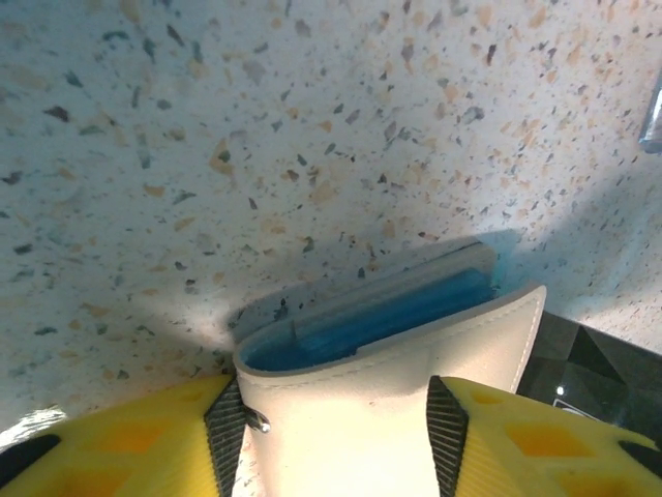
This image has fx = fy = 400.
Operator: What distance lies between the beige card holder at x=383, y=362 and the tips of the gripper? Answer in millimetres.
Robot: Approx. 16 millimetres
